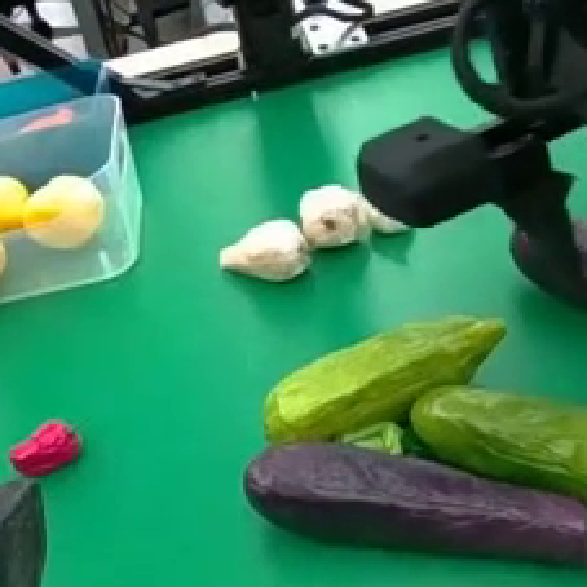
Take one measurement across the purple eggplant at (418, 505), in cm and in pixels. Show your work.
Physical size ≈ 3.9 cm
Endpoints: (413, 548), (424, 461)
Size in pixels = sqrt((424 - 413)^2 + (548 - 461)^2) = 88 px
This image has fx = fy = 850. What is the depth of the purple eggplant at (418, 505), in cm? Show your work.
Depth = focal length * physical size / size in pixels = 850 * 3.9 / 88 = 37.7 cm
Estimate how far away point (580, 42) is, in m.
0.326
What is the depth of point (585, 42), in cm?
32.6
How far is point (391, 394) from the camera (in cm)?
41.0
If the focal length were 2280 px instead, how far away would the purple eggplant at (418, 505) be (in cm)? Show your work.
Depth = focal length * physical size / size in pixels = 2280 * 3.9 / 88 = 101.0 cm
